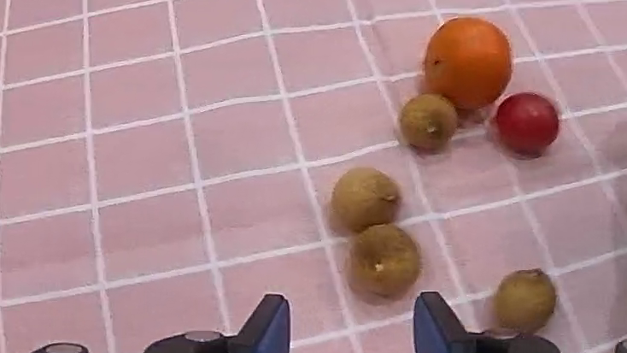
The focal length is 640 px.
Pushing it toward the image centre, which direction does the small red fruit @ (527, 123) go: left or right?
left
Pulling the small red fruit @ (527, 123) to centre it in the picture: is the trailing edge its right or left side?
right
